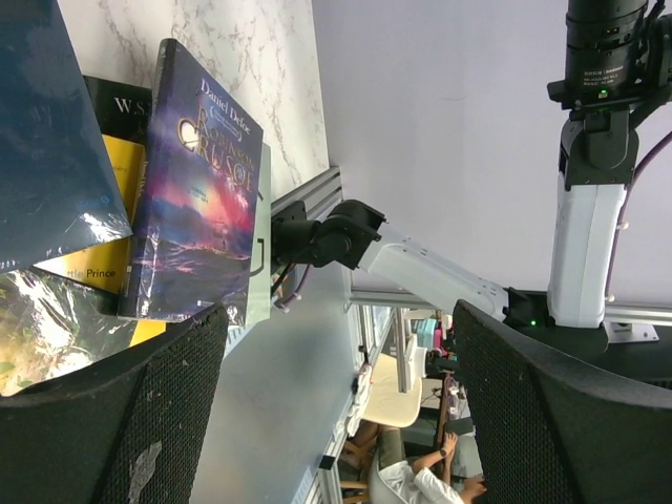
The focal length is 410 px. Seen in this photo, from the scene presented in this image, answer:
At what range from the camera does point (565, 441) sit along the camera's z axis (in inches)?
2.85

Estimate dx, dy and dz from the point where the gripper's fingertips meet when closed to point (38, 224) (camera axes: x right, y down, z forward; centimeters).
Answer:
(-16.7, -3.5, 7.8)

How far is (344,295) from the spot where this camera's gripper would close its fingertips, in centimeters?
75.5

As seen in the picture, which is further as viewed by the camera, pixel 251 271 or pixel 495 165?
pixel 495 165

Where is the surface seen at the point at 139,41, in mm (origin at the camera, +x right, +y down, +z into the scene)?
(-176, -184, 354)

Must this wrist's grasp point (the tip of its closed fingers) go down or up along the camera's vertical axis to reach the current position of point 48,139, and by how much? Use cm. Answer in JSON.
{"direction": "up", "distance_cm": 8.5}

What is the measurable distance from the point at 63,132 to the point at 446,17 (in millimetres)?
632

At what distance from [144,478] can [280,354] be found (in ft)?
1.786

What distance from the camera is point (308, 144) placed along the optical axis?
0.699 metres

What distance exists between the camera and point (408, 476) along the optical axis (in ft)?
8.665

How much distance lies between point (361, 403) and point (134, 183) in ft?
2.746

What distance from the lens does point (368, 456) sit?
9.394 ft

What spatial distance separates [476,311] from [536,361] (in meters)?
0.040

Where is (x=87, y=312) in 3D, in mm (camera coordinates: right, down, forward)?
(-169, 39, 271)

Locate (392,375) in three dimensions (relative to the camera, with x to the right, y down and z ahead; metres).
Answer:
(0.233, 0.564, 1.908)

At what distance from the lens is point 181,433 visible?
0.107m

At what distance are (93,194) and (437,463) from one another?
124.44 inches

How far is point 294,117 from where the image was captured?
64.7 cm

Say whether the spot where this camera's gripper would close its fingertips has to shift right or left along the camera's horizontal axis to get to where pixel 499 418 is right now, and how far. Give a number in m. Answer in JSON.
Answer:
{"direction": "right", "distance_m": 0.041}

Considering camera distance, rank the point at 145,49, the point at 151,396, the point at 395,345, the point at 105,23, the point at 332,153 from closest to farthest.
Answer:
the point at 151,396
the point at 105,23
the point at 145,49
the point at 332,153
the point at 395,345

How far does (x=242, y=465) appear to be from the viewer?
52.4cm

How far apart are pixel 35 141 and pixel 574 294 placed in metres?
0.500

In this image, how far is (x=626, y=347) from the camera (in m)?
0.838

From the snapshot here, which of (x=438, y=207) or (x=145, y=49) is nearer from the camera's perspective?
(x=145, y=49)

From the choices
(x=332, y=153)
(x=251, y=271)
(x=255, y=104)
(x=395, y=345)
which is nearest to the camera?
(x=251, y=271)

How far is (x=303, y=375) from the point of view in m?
0.704

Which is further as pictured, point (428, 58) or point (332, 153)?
point (332, 153)
